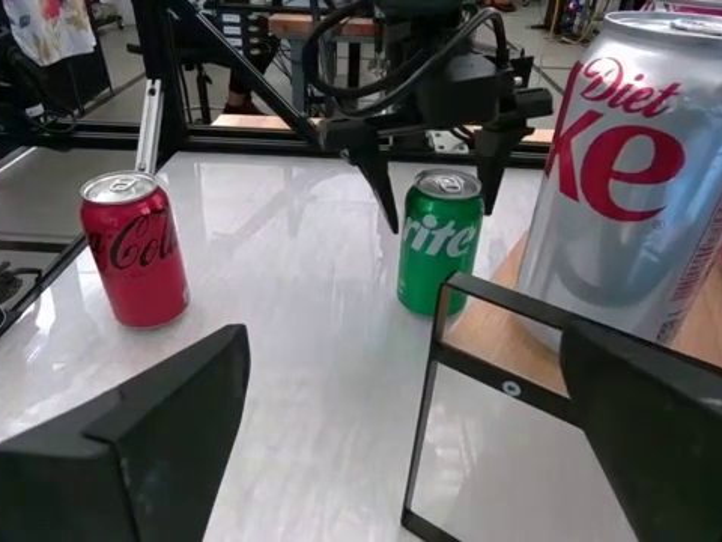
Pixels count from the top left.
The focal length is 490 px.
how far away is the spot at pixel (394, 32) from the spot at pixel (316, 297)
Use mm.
254 mm.
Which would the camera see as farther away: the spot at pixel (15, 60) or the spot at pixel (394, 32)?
The spot at pixel (15, 60).
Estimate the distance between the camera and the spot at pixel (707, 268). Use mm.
167 mm.
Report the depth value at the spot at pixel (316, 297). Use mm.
490 mm.
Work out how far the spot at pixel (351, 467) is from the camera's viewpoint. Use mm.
334 mm.
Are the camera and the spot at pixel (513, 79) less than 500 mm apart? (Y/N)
Y.
